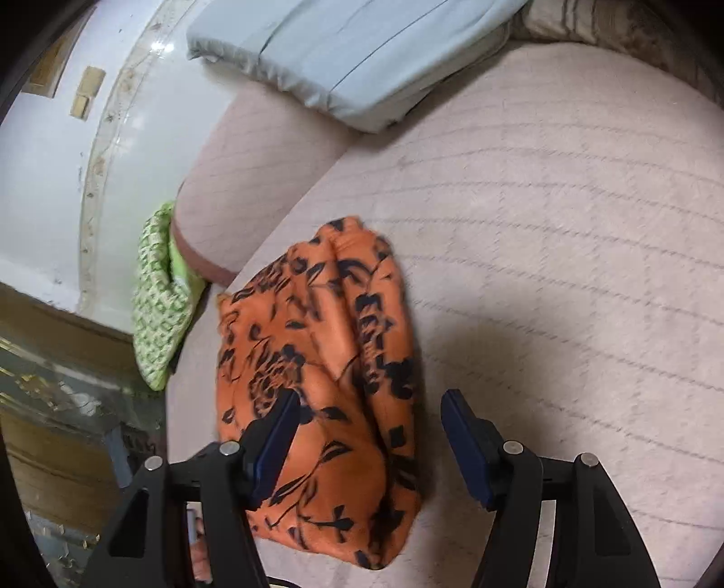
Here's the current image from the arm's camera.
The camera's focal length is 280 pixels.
the spot at (x=515, y=101) range from camera: 170 millimetres
3D distance between the spot at (x=550, y=206) and the spot at (x=297, y=255): 198 millimetres
distance camera to the spot at (x=297, y=255): 226 millimetres
the spot at (x=275, y=282) observed depth: 245 millimetres
lens-to-spot at (x=284, y=250) distance: 389 millimetres
camera distance the spot at (x=417, y=187) minus the spot at (x=439, y=247): 34 millimetres
the spot at (x=515, y=101) distance from the spot at (x=284, y=250): 354 millimetres
